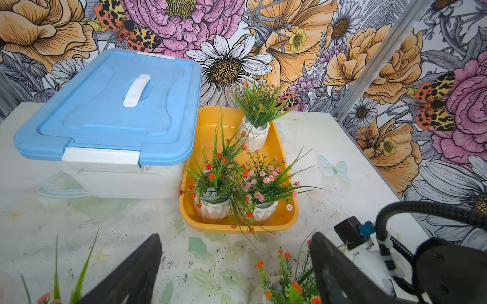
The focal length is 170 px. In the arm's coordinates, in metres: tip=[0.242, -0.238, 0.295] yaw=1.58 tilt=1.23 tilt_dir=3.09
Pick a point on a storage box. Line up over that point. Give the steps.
Storage box: pixel (283, 219)
Where the gripper would land: (210, 295)
Offset right in the image ≈ 0.140 m
Offset up in the image ≈ 0.118 m
Image right, in the arm's axes = (cos(yaw), sin(yaw)) = (cos(1.58), sin(1.58)) = (-0.009, 1.000)
Image up, in the arm's axes = (-sin(yaw), cos(yaw)) = (-1.000, -0.009)
Move = offset right * image right + offset up * image up = 0.140 * (-0.009, 1.000) + 0.118 * (-1.000, -0.009) = (-0.119, 0.139) m
New position = tip + move = (0.242, -0.238) + (-0.119, 0.139) = (0.123, -0.099) m
Length of the move = sqrt((-0.119)^2 + 0.139^2) = 0.183 m
Lined up to begin with (within 0.02 m)? 0.183 >= 0.02, so no
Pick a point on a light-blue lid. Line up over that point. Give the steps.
Light-blue lid: pixel (85, 118)
Where the gripper would land: (210, 295)
Offset right in the image ≈ -0.232 m
Offset up in the image ≈ 0.191 m
Image right, in the arm's axes = (cos(yaw), sin(yaw)) = (cos(1.58), sin(1.58)) = (-0.009, 1.000)
Image up, in the arm's axes = (-sin(yaw), cos(yaw)) = (-1.000, -0.009)
Move = offset right * image right + offset up * image up = -0.232 * (-0.009, 1.000) + 0.191 * (-1.000, -0.009) = (-0.189, -0.234) m
New position = tip + move = (0.242, -0.238) + (-0.189, -0.234) = (0.053, -0.472) m
Length of the move = sqrt((-0.189)^2 + (-0.234)^2) = 0.301 m
Lined up to begin with (within 0.02 m)? 0.301 >= 0.02, so no
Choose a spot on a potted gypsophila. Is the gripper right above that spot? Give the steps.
Potted gypsophila: pixel (256, 99)
Where the gripper would land: (210, 295)
Offset right in the image ≈ 0.074 m
Offset up in the image ≈ 0.380 m
Image right, in the arm's axes = (cos(yaw), sin(yaw)) = (cos(1.58), sin(1.58)) = (-0.009, 1.000)
Image up, in the arm's axes = (-sin(yaw), cos(yaw)) = (-1.000, -0.009)
Move = offset right * image right + offset up * image up = 0.074 * (-0.009, 1.000) + 0.380 * (-1.000, -0.009) = (-0.381, 0.071) m
New position = tip + move = (0.242, -0.238) + (-0.381, 0.071) = (-0.139, -0.167) m
Length of the move = sqrt((-0.381)^2 + 0.071^2) = 0.388 m
Lined up (within 0.02 m)? 0.388 >= 0.02, so no
